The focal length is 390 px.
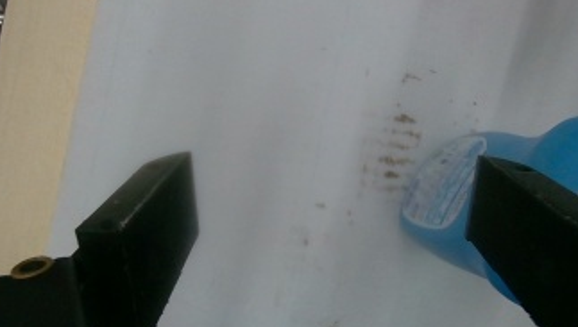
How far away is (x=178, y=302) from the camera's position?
1.041 ft

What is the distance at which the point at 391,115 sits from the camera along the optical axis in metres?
0.306

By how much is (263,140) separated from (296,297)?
0.423ft

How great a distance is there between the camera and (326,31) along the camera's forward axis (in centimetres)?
30.9

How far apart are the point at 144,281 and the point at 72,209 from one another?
29.2 centimetres

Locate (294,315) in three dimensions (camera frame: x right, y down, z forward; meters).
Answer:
(0.004, 0.122, 0.311)

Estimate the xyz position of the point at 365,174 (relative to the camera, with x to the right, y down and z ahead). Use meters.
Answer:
(0.061, 0.009, 0.308)

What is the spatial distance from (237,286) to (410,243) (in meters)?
0.143

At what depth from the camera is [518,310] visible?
0.301 m

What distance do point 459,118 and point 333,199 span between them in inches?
4.60

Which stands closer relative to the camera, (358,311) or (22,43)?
(358,311)

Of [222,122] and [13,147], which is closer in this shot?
[222,122]

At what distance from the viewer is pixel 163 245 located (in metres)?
0.084

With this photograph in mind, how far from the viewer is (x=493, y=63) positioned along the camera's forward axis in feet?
0.987

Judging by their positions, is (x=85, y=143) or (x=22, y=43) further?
(x=22, y=43)

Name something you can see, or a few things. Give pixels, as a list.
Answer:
- label [437,192]

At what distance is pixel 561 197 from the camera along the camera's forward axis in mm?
76

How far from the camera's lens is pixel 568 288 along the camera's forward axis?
0.226ft
